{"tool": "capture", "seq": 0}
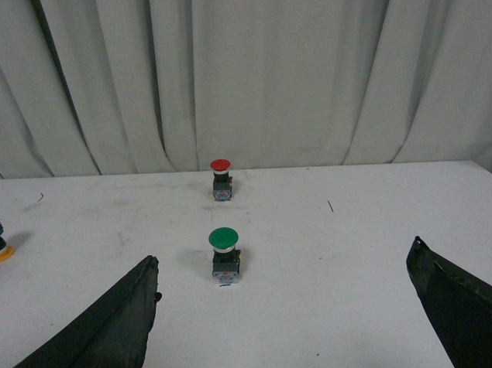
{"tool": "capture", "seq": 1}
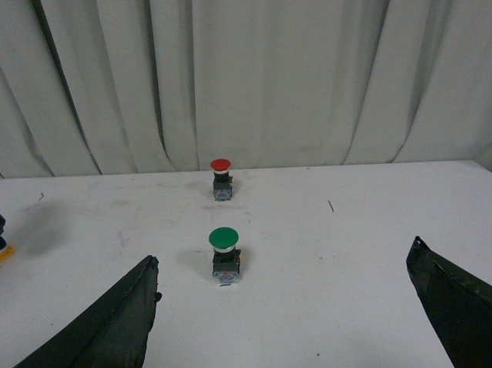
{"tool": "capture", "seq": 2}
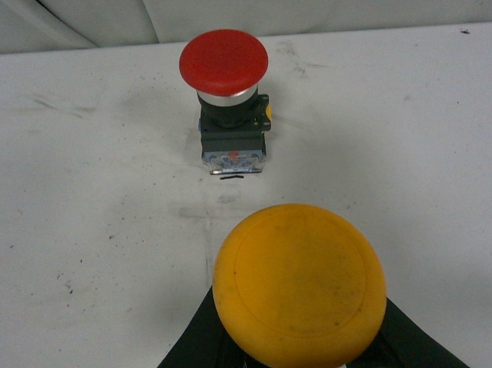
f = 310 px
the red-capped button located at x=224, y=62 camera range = 0.13 metres.
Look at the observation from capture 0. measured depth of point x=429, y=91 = 0.60 metres.
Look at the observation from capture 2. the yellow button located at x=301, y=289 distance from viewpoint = 0.06 metres.
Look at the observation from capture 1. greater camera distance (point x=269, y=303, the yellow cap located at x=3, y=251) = The yellow cap located at x=3, y=251.
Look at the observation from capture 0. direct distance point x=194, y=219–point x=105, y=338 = 0.49 metres.
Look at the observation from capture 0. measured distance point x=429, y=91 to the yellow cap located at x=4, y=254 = 0.80 metres.
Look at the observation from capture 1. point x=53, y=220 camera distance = 0.56 metres.
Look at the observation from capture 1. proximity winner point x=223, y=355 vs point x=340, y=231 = Point x=223, y=355.
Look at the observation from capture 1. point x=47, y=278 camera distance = 0.44 metres.
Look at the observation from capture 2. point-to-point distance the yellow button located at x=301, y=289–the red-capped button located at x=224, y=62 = 0.10 metres.
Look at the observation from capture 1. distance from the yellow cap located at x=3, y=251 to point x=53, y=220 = 0.09 metres.
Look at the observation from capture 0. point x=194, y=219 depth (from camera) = 0.55 metres.
